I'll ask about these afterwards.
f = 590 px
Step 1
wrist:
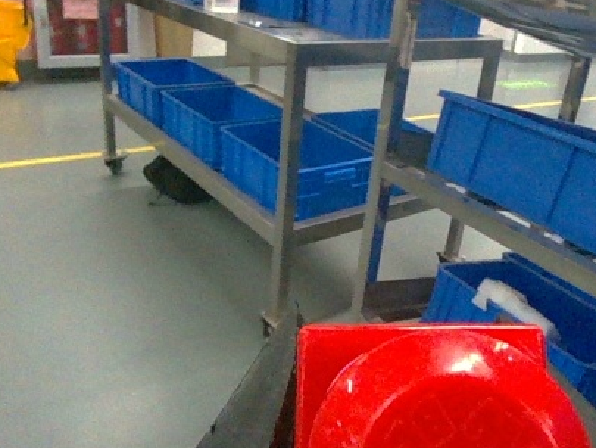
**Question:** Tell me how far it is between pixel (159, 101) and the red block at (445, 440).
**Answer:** approx. 2.3 m

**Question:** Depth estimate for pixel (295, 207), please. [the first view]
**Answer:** approx. 1.6 m

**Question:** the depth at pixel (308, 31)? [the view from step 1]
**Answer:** approx. 1.6 m

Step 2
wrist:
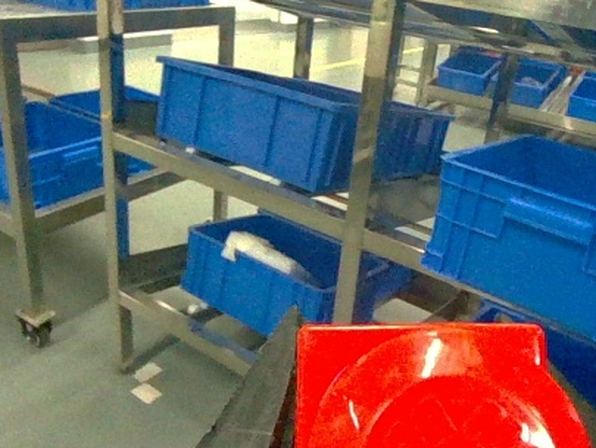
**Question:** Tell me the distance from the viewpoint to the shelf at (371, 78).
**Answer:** approx. 0.9 m

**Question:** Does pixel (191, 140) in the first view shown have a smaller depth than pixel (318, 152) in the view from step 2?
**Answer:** no

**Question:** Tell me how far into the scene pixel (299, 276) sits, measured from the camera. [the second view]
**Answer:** approx. 1.4 m

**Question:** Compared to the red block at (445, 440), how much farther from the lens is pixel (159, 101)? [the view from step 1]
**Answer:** approx. 2.2 m

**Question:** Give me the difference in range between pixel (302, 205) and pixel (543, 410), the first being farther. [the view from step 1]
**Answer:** approx. 1.6 m

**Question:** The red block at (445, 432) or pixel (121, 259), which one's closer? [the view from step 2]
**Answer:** the red block at (445, 432)

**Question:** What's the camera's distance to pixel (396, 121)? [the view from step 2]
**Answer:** approx. 1.3 m

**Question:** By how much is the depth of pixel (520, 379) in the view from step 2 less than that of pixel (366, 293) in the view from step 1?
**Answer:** 1.4 m

